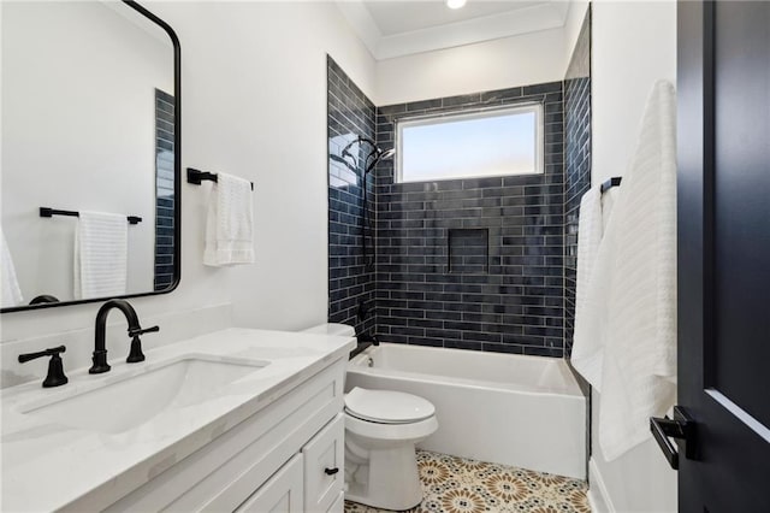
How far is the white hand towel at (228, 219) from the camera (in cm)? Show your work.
Edges: (227, 173), (227, 266)
Physical size ≈ 36.5 cm
Size in pixels = 266 − 173 = 93 px
Focal length ≈ 370 px
Depth = focal length × physical size ÷ size in pixels = 370 × 36.5 ÷ 93 = 145.2 cm
